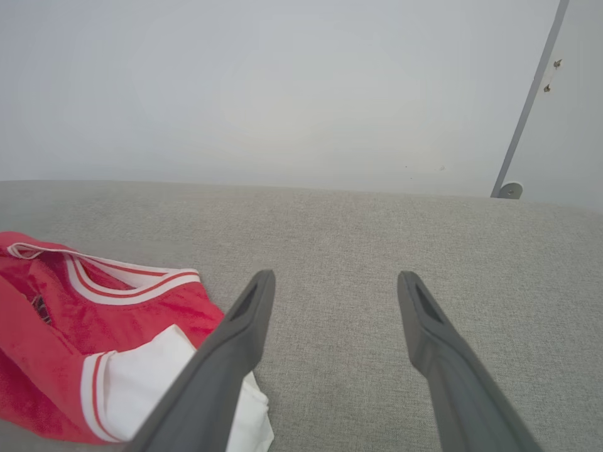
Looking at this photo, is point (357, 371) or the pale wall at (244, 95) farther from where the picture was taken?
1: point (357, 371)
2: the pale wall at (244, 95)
2
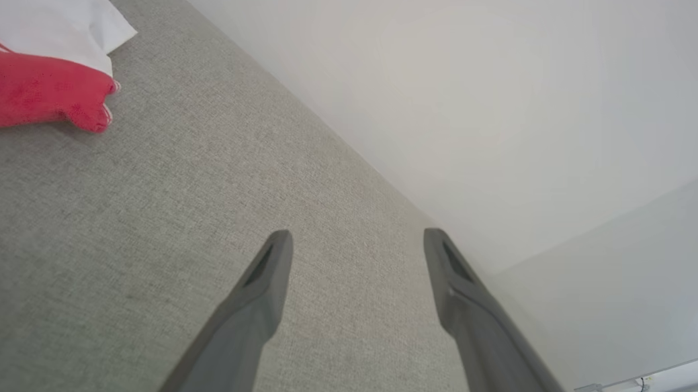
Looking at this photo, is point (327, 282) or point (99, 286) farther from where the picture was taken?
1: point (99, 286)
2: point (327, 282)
2
